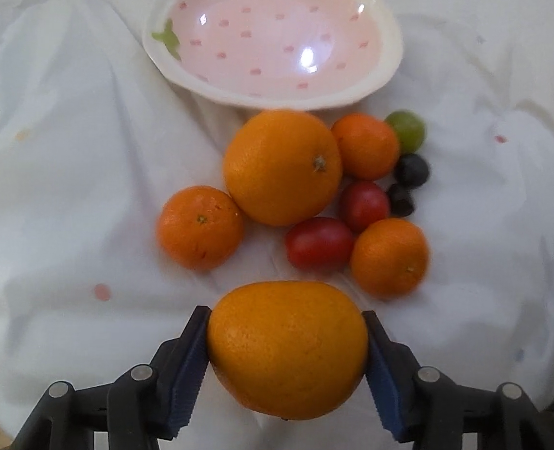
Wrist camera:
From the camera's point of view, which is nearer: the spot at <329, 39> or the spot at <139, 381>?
the spot at <139, 381>
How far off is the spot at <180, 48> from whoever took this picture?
approx. 0.188 m
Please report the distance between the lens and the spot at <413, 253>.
approx. 0.142 m
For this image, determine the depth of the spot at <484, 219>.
approx. 0.174 m
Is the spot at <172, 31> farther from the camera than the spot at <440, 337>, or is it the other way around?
the spot at <172, 31>
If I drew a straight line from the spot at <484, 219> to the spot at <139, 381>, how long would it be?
approx. 0.218 m
